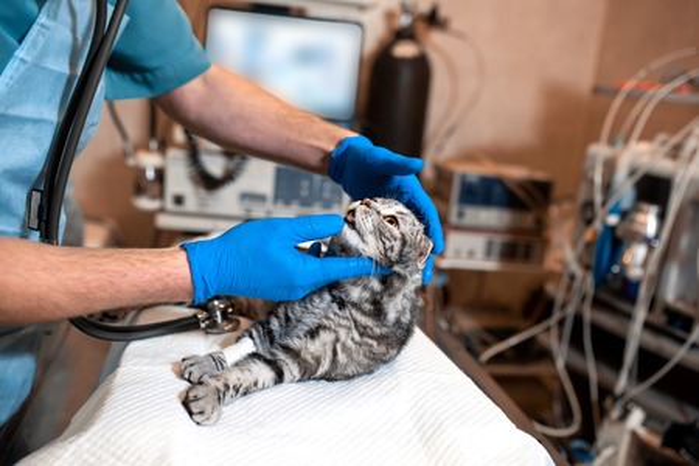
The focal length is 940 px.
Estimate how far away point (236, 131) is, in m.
1.147
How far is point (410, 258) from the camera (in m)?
0.957
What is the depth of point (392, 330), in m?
0.948
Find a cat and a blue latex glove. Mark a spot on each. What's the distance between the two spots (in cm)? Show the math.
Cat: pixel (325, 319), depth: about 94.0 cm
Blue latex glove: pixel (271, 260), depth: about 89.0 cm
Offset in the image plane: about 7.9 cm
Depth offset = 94.0 - 89.0 = 5.0 cm
Distance = sqrt(offset in the image plane^2 + depth offset^2) = sqrt(7.9^2 + 5.0^2) = 9.3 cm
